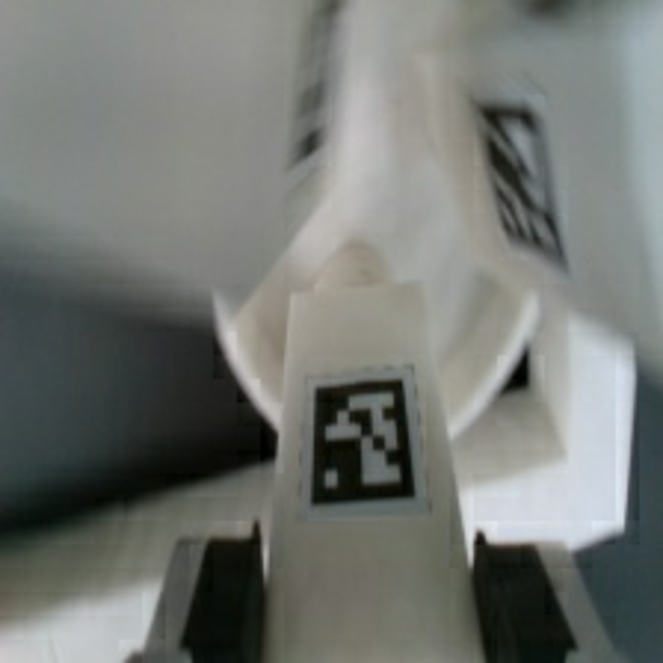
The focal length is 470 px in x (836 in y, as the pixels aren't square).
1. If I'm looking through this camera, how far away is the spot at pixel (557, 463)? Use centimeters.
14
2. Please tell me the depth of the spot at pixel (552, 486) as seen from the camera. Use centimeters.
15
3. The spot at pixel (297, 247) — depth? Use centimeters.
15
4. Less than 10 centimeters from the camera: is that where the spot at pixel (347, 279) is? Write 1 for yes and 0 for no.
0
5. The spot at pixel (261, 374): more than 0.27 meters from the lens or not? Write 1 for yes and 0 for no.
0
